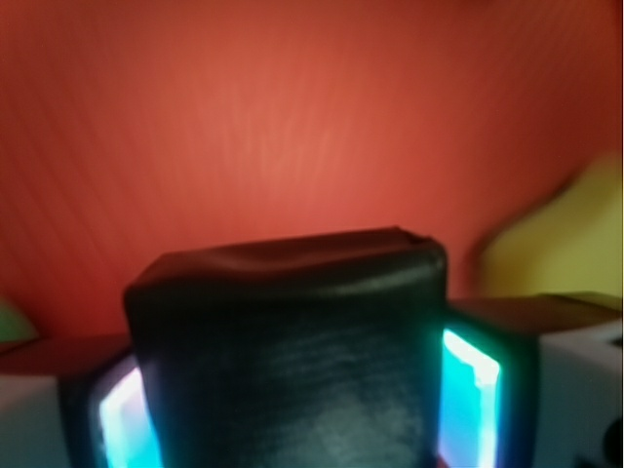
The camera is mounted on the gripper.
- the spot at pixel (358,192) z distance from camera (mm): 114
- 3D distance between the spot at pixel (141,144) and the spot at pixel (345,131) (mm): 68
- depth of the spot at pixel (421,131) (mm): 117
